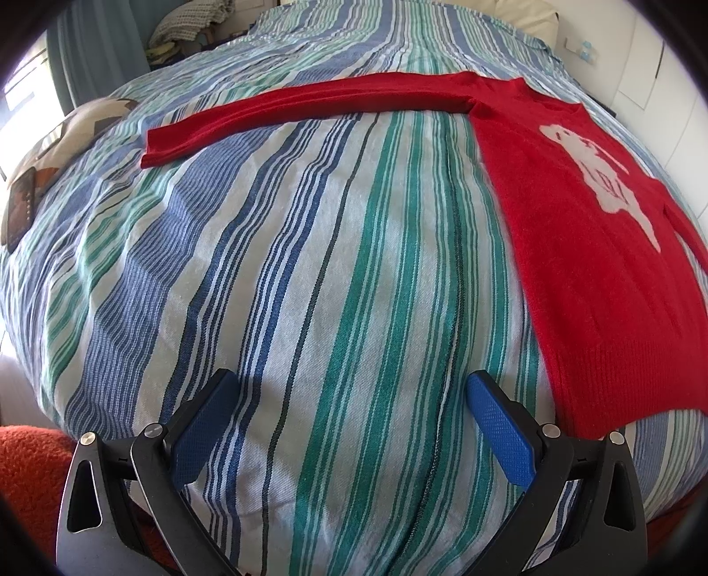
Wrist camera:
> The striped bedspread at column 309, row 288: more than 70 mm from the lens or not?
yes
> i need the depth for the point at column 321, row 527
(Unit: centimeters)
7.9 cm
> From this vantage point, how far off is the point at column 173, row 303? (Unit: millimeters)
111 mm
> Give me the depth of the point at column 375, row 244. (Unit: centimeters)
12.7 cm
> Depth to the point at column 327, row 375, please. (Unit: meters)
0.099 m
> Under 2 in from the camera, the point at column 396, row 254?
no
